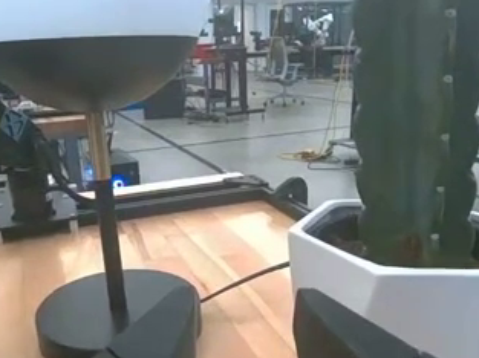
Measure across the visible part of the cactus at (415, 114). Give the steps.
True size ≈ 6.1 cm
Edges: (356, 113), (475, 117)
Size in pixels = √((475 − 356)² + (117 − 113)²) = 119 px
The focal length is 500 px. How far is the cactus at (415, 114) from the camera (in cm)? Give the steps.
Depth = focal length × true size / size in pixels = 500 × 6.1 / 119 = 25.6 cm
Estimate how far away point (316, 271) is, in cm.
29.2
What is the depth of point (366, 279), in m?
0.254
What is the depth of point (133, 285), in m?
0.505
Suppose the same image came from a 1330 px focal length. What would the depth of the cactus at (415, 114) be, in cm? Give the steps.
Depth = focal length × true size / size in pixels = 1330 × 6.1 / 119 = 68.2 cm
